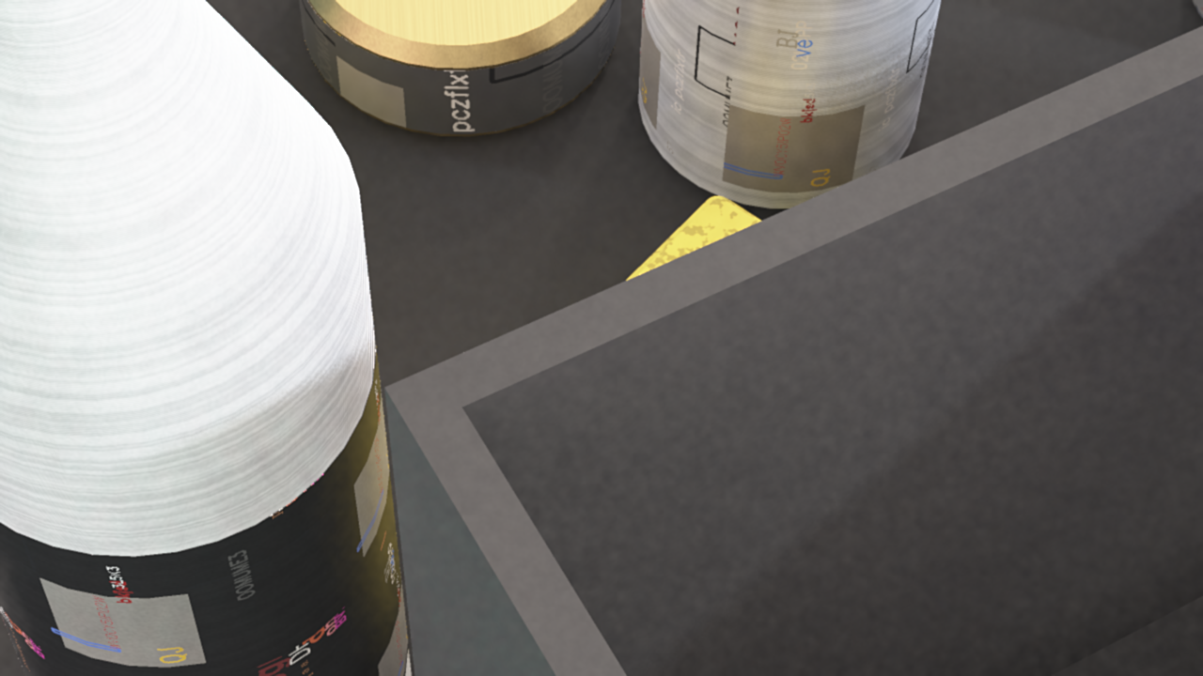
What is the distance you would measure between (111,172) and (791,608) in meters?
0.158

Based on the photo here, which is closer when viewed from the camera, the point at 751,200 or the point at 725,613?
the point at 725,613

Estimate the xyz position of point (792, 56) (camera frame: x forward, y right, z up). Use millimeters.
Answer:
(553, 44, 65)

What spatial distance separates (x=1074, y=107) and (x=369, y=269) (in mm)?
282

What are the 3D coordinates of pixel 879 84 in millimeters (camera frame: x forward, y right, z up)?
(570, 66, 61)

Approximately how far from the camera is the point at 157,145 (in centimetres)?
32.9

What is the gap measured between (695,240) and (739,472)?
204 mm

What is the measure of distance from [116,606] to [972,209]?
156mm

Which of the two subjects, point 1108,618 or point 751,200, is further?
point 751,200

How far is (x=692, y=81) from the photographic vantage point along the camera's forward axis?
57.5 centimetres

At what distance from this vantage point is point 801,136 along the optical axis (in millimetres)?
577

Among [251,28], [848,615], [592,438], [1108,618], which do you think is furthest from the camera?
[251,28]

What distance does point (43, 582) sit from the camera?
394mm

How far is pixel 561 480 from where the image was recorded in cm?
34.3

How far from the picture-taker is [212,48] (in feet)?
1.103

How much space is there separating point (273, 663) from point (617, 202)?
217 mm

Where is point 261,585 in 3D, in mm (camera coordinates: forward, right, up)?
(399, -57, -41)

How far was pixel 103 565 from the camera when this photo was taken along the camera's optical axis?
38.2cm

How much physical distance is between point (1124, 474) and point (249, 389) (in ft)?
0.610

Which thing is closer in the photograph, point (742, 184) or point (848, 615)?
point (848, 615)

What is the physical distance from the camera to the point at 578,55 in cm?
60.9

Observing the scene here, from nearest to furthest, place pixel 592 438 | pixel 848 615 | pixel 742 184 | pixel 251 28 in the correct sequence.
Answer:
pixel 592 438, pixel 848 615, pixel 742 184, pixel 251 28

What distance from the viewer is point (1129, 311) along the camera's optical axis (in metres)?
0.400
